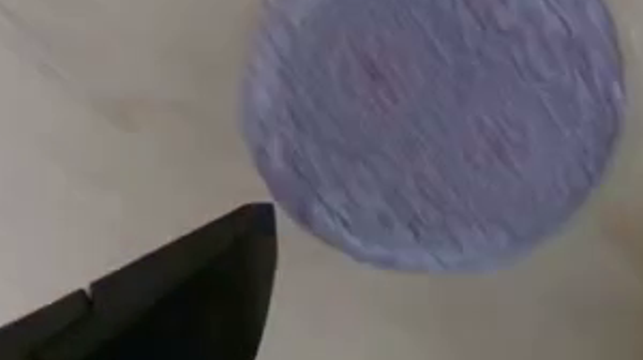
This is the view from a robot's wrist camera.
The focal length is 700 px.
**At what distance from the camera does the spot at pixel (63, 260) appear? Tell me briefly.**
The range from the camera to the spot at pixel (63, 260) is 16.9 centimetres.

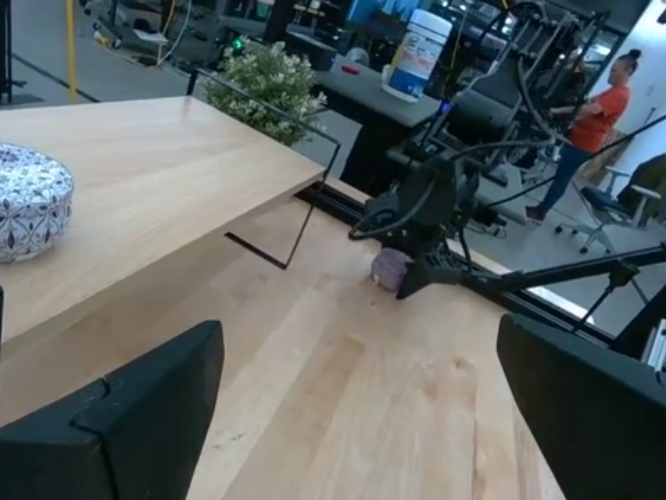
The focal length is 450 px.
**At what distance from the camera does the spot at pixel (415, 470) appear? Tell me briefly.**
The range from the camera to the spot at pixel (415, 470) is 39.8 centimetres.

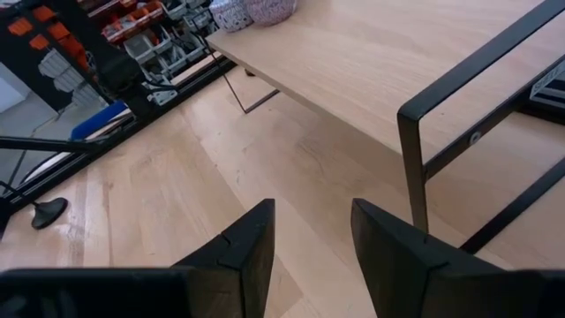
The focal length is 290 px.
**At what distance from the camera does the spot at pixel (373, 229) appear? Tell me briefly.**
The range from the camera to the spot at pixel (373, 229) is 8.4 centimetres.

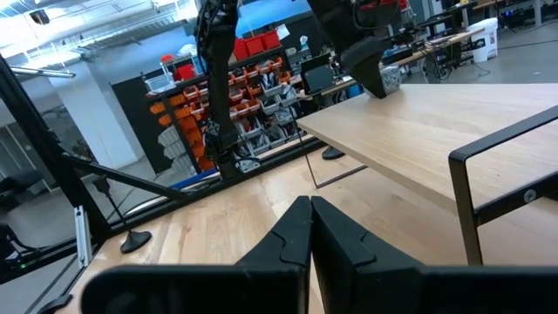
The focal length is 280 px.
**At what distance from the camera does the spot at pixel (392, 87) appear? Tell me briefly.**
The range from the camera to the spot at pixel (392, 87) is 45.1 centimetres.

